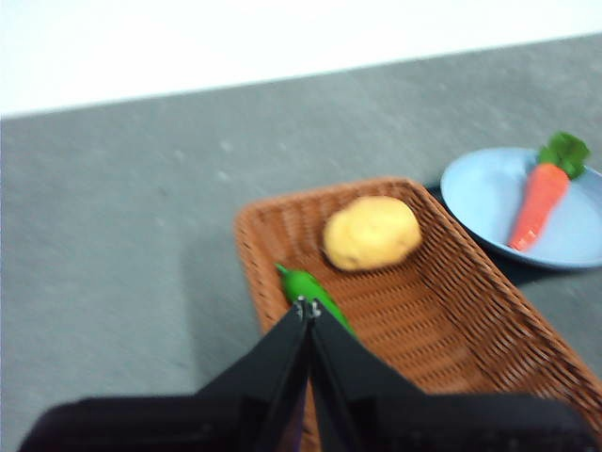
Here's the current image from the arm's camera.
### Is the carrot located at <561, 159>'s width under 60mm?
Yes.

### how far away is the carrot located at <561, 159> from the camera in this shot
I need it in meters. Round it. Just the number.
0.50

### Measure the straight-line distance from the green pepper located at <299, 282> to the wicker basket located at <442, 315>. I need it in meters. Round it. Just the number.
0.13

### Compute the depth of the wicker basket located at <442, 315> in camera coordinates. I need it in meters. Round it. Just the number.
0.37

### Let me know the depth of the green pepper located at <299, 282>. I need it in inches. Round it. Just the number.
14

